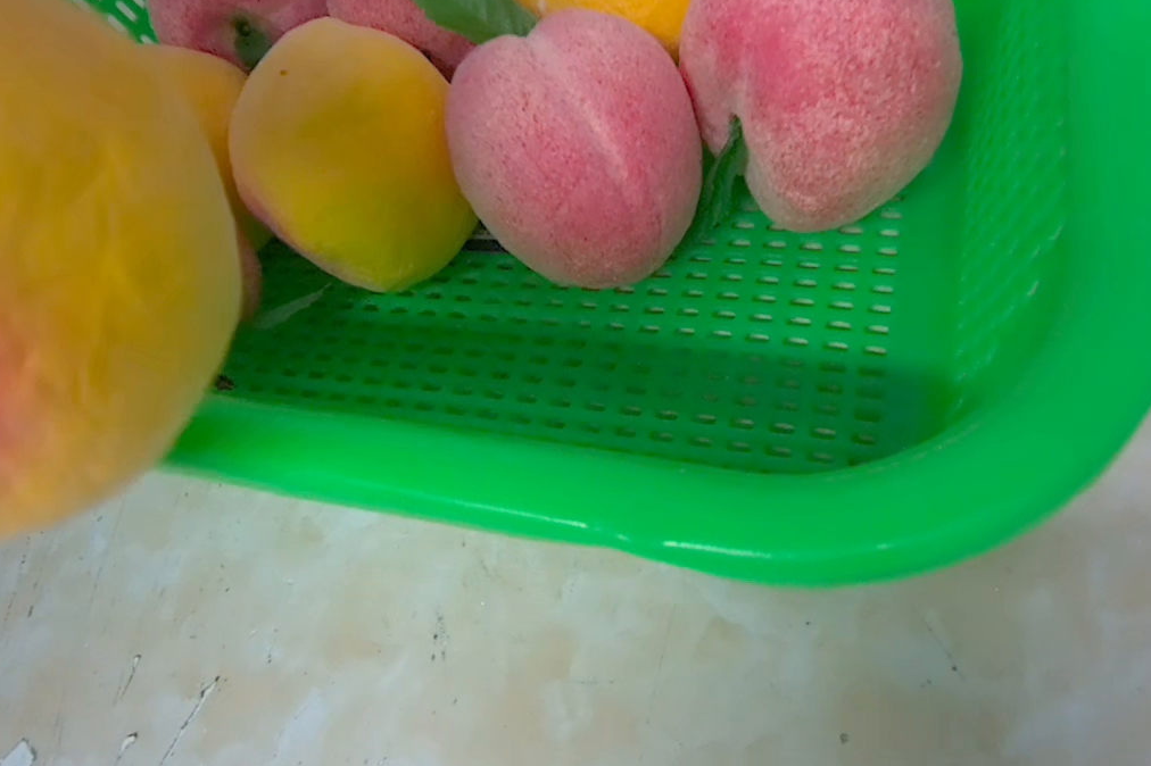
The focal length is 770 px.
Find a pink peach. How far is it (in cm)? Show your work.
Location: (568, 124)
Opposite edges: (460, 184), (693, 120)
Apparent size = √((693 − 460)² + (184 − 120)²) = 242 px
Actual size ≈ 6.9 cm
Depth = focal length × actual size ÷ apparent size = 770 × 6.9 ÷ 242 = 22.0 cm
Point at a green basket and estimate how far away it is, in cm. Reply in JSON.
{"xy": [826, 408], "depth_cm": 22.4}
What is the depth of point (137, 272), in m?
0.13
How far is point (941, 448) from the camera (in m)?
0.12
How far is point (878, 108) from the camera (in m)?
0.20
